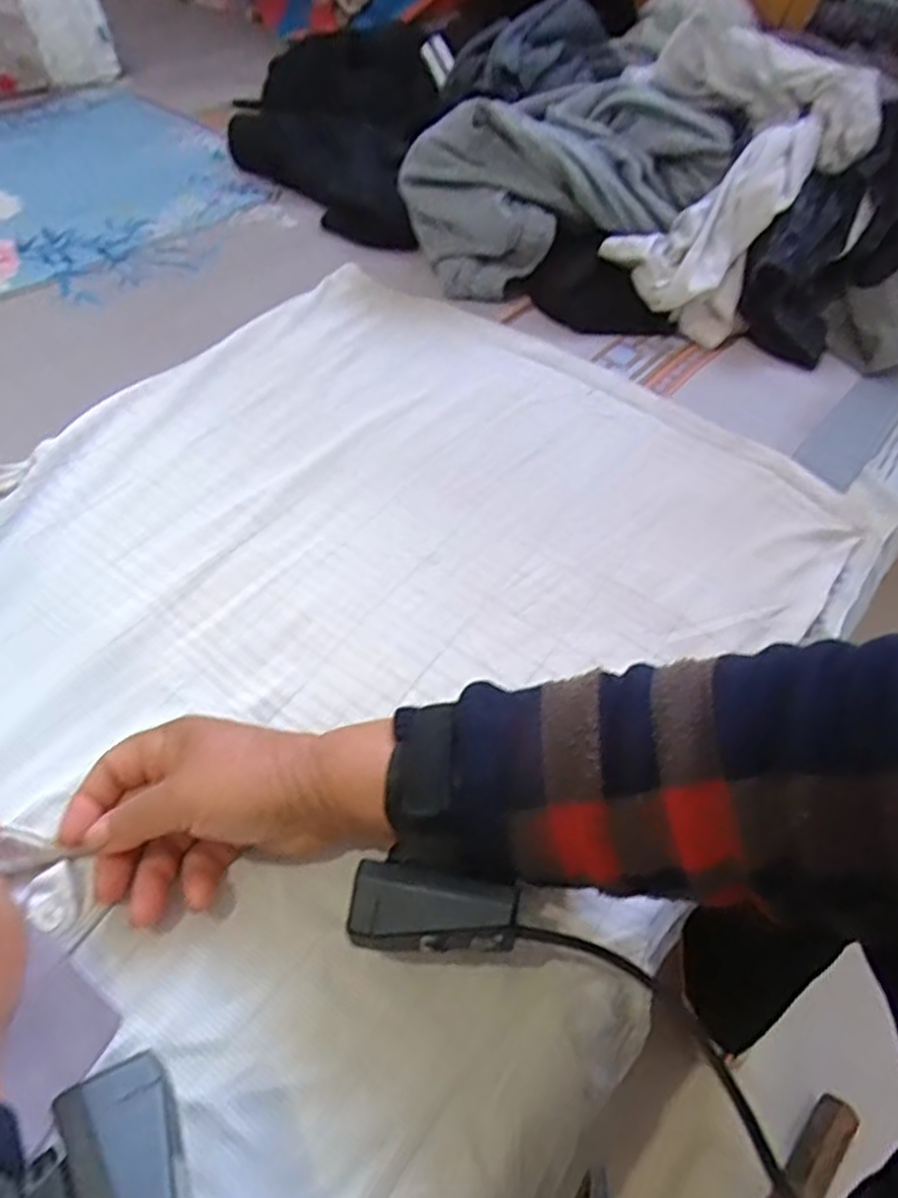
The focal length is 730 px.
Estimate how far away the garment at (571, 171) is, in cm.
71.3
